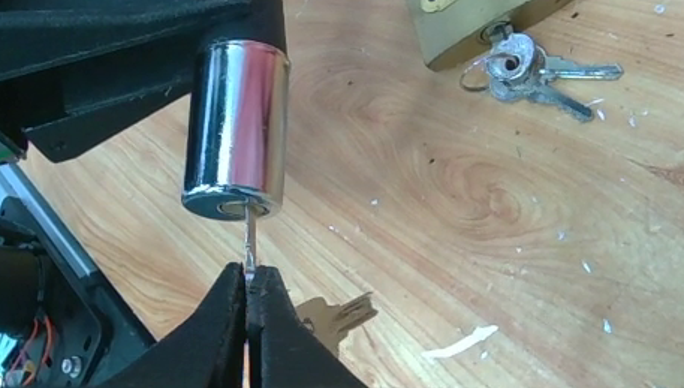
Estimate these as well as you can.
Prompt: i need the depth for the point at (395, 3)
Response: 0.306 meters

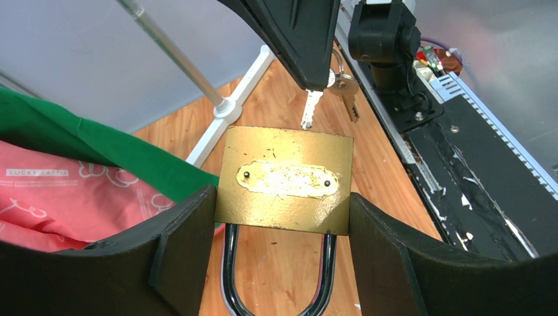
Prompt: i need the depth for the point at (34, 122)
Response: 0.242 meters

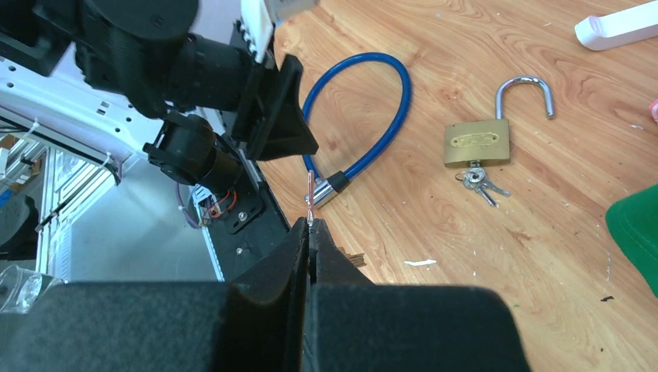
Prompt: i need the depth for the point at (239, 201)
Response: 0.520 meters

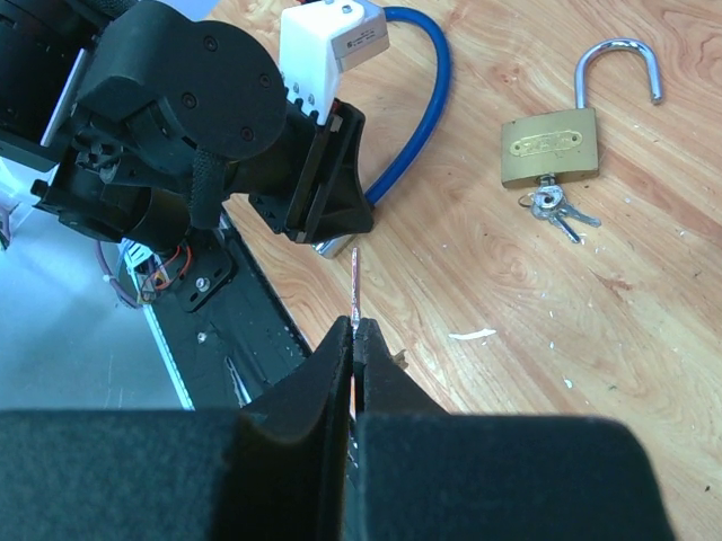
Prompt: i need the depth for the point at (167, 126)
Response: 0.206 meters

